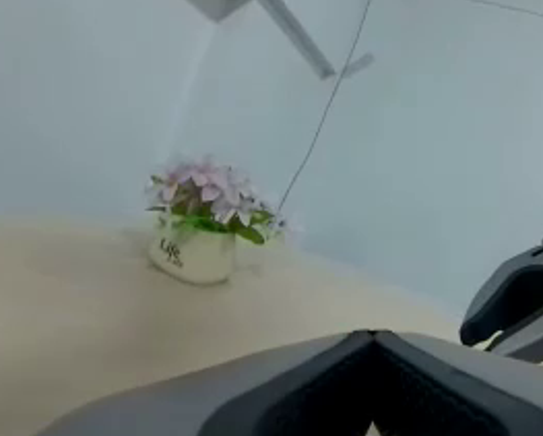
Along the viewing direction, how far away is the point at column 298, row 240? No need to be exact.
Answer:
1.65 meters.
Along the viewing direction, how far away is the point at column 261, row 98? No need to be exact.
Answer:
1.16 meters.
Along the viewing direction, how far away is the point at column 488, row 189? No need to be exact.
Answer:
1.17 meters.
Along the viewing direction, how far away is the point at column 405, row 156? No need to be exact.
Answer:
1.36 meters.
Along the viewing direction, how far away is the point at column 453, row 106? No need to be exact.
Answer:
1.23 meters.
